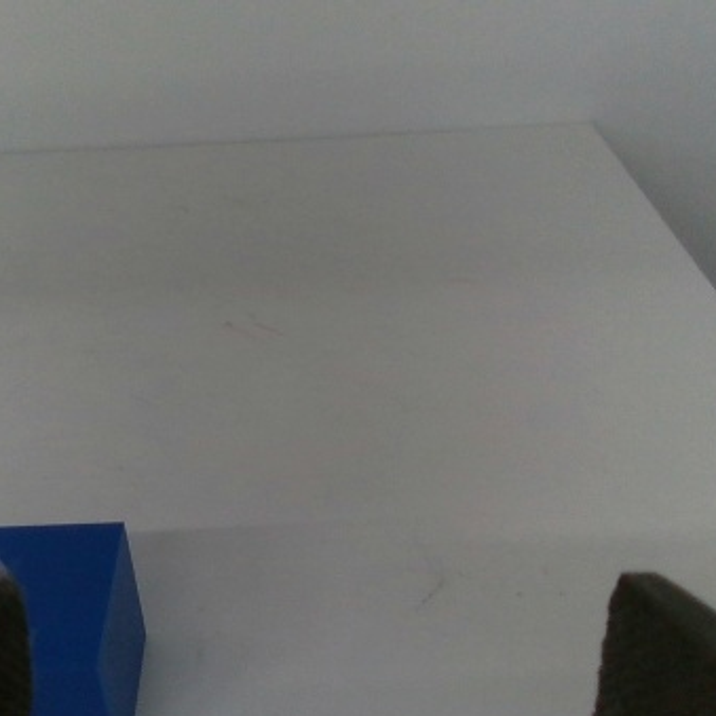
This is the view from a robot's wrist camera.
Estimate the left/right move needed to align the gripper with the blue cube at <66, 560>. In mm, please. Maybe 64 mm to the left.
From where this photo was taken, how far away is the blue cube at <66, 560>? In mm, please. It's 270 mm away.
